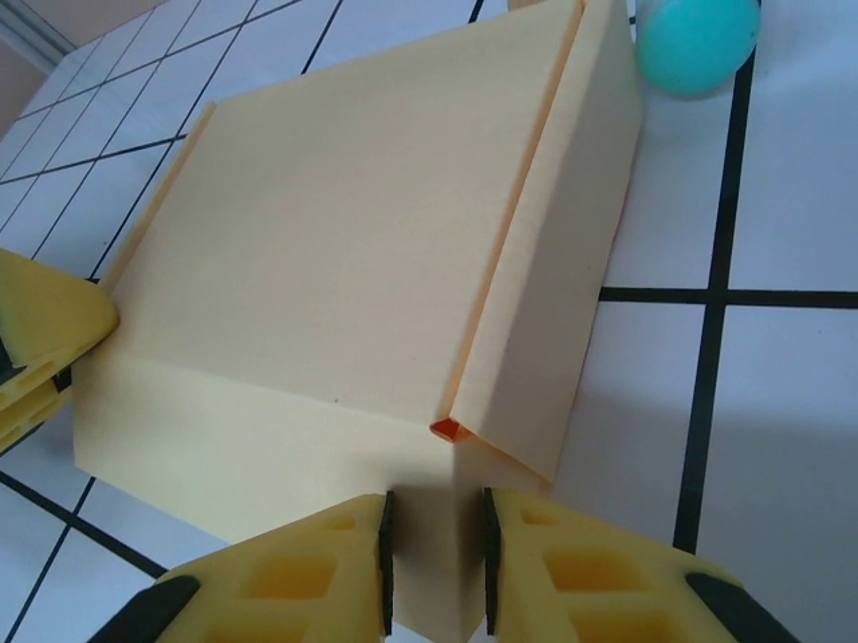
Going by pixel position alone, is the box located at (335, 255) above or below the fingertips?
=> above
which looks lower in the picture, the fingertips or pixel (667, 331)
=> the fingertips
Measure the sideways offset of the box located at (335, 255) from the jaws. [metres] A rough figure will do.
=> 0.02 m to the left
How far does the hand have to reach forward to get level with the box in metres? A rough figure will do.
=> ~0.04 m
